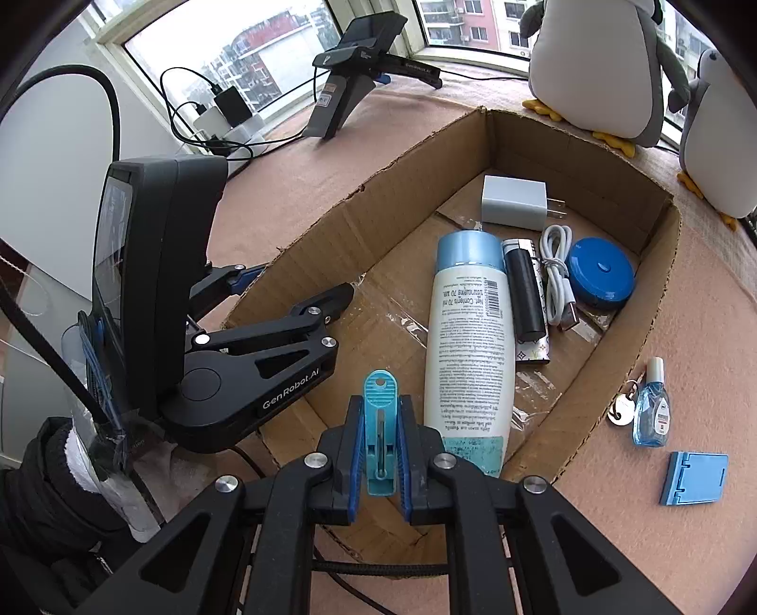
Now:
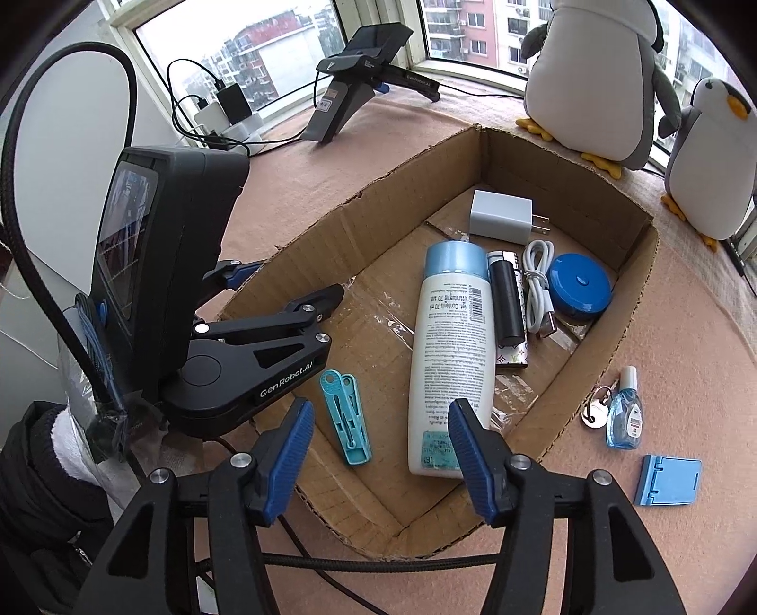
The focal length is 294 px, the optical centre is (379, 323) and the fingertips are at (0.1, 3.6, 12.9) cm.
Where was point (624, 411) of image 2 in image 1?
[651, 406]
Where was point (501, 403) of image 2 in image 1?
[522, 403]
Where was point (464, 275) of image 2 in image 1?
[478, 267]
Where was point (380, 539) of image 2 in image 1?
[394, 549]
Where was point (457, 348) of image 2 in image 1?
[473, 347]
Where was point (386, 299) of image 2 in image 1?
[398, 296]
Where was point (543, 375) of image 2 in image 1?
[566, 370]
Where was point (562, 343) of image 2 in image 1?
[586, 335]
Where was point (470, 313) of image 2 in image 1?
[486, 308]
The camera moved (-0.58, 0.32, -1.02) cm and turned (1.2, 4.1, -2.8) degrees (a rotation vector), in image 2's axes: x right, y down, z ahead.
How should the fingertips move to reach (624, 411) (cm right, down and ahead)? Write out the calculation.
In image 1: (651, 406)
Lens distortion: too large to triangulate
Depth by eye ≈ 12.9 cm
Right of the camera ≈ 15.4 cm
Down from the camera ≈ 5.5 cm
Offset = (right, down, depth) − fingertips = (15.4, 5.5, 12.9) − (0.1, 3.6, 12.9) = (15.3, 1.9, 0.0) cm
Between the fingers? no
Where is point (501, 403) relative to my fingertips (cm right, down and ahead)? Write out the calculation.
In image 1: (522, 403)
Lens distortion: too large to triangulate
Depth by eye ≈ 16.2 cm
Right of the camera ≈ 7.4 cm
Down from the camera ≈ 4.8 cm
Offset = (right, down, depth) − fingertips = (7.4, 4.8, 16.2) − (0.1, 3.6, 12.9) = (7.3, 1.2, 3.3) cm
Between the fingers? no
